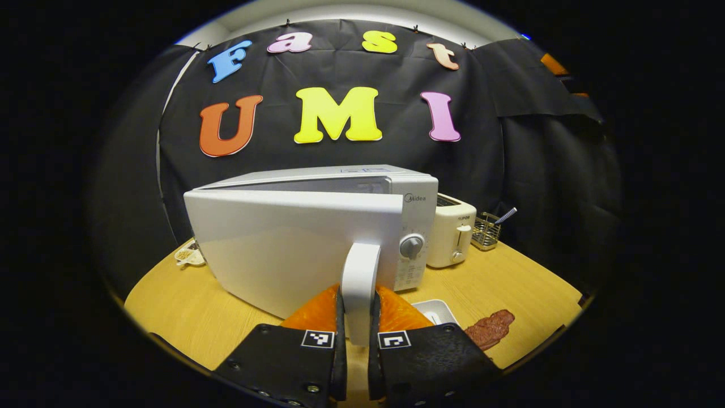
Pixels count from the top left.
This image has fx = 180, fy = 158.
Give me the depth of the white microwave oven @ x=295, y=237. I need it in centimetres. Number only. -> 13
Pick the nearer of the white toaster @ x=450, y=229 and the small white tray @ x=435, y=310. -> small white tray
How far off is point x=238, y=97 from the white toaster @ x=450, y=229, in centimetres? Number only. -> 92
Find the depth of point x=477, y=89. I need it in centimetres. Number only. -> 63
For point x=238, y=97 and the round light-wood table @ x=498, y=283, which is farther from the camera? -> point x=238, y=97
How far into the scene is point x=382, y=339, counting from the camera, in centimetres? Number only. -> 6
